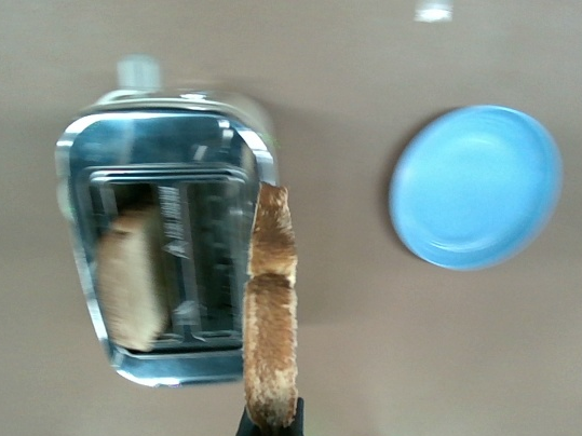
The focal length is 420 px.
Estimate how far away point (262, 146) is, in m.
0.299
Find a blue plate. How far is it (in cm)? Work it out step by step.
Pixel: (474, 191)
Endpoints: (475, 106), (475, 268)
Size in pixels = 268 - 106 = 162 px
True size ≈ 19.9 cm
Distance = focal length * true size / size in pixels = 420 * 19.9 / 162 = 51.6 cm
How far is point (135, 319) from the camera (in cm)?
31.0
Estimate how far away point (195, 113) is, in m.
0.283
